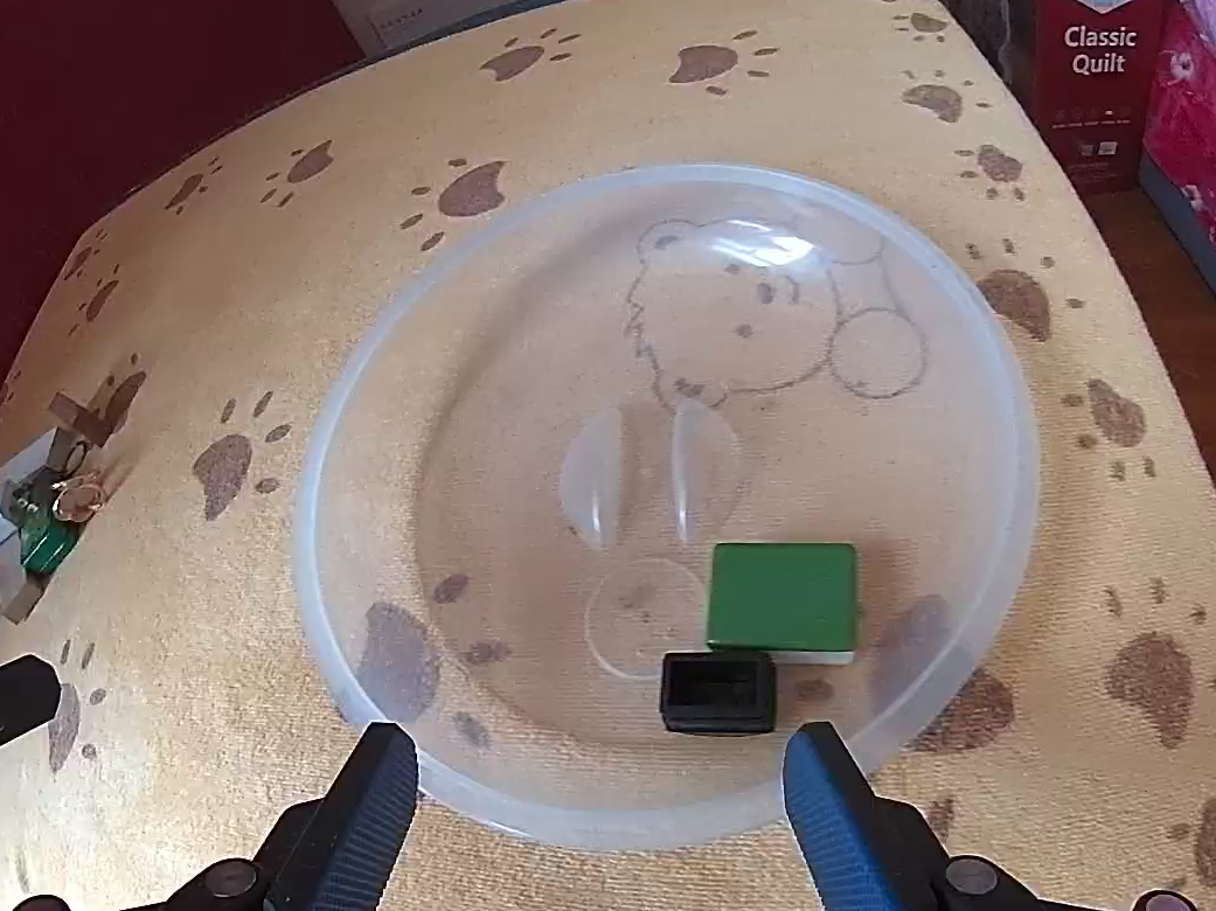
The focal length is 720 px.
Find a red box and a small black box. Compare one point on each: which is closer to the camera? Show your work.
Red box: at (1079, 63), depth: about 77.9 cm
Small black box: at (717, 693), depth: about 17.5 cm
Compare the depths: 17.5 < 77.9
Closer: small black box
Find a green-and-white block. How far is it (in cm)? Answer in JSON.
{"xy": [782, 600], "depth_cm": 18.0}
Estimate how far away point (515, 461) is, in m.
0.246
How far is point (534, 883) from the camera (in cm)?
18.8
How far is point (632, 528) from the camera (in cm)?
22.3
